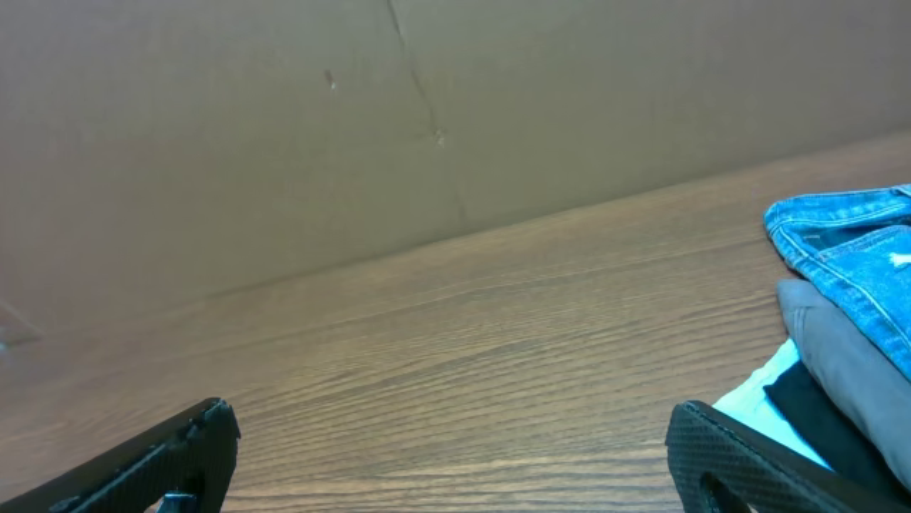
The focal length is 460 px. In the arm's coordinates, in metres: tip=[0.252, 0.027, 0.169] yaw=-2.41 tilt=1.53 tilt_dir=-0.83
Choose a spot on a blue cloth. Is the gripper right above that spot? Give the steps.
Blue cloth: at (840, 234)
Where the gripper would land: below the image
Offset right in the image ≈ 0.279 m
Offset up in the image ≈ 0.275 m
Image right, in the arm's axes = (cos(yaw), sin(yaw)) = (cos(-2.41), sin(-2.41)) = (-0.744, -0.668)
Image up, in the arm's axes = (-sin(yaw), cos(yaw)) = (0.668, -0.744)
Move = offset right · image right + offset up · image up = 0.279 · (-0.744, -0.668) + 0.275 · (0.668, -0.744) = (-0.024, -0.391) m
Goal = tip + move = (0.252, 0.027) + (-0.024, -0.391) = (0.228, -0.364) m
Length of the move = √((-0.024)² + (-0.391)²) = 0.392 m
Lined up (within 0.02 m)? 0.392 ≥ 0.02, so no
